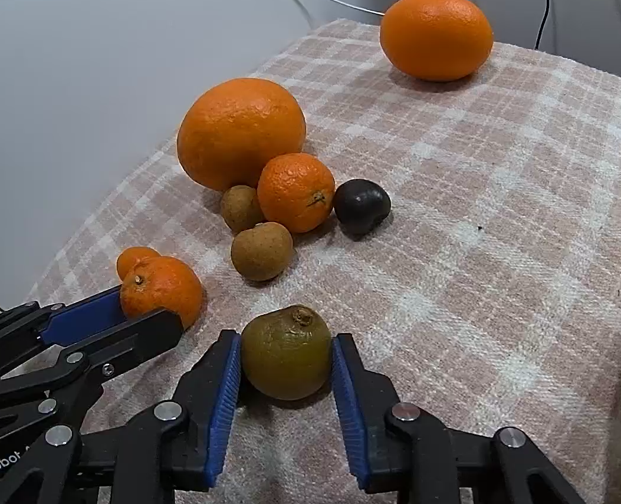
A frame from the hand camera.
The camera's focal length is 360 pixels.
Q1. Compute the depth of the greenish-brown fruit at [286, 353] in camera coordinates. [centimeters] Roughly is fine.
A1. 11

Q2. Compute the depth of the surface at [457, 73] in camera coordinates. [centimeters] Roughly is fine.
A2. 20

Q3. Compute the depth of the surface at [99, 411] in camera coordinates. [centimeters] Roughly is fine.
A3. 15

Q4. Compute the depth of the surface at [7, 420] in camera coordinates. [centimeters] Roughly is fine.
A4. 7

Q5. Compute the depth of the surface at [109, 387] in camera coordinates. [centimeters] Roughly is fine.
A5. 15

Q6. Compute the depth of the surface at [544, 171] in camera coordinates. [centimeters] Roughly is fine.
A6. 15

